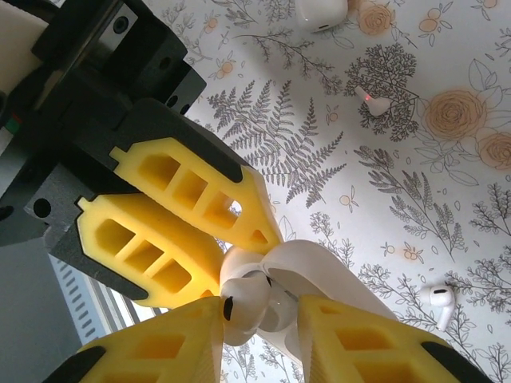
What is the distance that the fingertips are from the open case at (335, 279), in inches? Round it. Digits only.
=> 1
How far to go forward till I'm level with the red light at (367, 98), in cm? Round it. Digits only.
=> 19
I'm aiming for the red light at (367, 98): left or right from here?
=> right
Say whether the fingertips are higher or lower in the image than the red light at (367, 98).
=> lower
